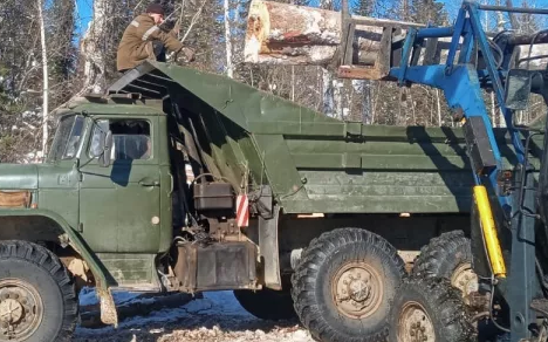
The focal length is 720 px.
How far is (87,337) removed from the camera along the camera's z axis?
7400mm

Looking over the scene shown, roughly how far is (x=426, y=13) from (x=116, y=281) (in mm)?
16806

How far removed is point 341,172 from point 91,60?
5.17 m

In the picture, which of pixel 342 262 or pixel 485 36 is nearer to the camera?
pixel 485 36

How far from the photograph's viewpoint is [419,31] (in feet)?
23.9

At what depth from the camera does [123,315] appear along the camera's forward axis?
8.45 meters

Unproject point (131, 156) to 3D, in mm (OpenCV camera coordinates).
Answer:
(-1416, -145, 7004)

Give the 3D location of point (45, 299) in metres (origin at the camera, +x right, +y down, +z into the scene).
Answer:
(-2.02, 1.13, 6.16)

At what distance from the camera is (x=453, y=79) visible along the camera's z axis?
258 inches

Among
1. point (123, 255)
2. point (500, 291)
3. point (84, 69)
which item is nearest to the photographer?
point (500, 291)

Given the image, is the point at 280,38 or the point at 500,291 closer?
the point at 500,291

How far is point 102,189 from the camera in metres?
6.83

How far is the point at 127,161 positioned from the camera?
274 inches

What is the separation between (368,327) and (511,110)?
280cm

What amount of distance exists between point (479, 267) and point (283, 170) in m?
2.16

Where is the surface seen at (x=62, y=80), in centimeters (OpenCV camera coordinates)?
(-608, -261, 2000)

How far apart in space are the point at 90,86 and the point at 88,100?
12.3ft

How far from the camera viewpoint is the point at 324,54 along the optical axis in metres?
7.81

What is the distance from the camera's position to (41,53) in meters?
17.6

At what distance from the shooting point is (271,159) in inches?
287

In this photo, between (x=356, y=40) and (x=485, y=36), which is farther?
(x=356, y=40)

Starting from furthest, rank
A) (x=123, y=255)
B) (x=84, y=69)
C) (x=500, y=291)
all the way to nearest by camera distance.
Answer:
1. (x=84, y=69)
2. (x=123, y=255)
3. (x=500, y=291)

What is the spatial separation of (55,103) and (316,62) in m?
12.3
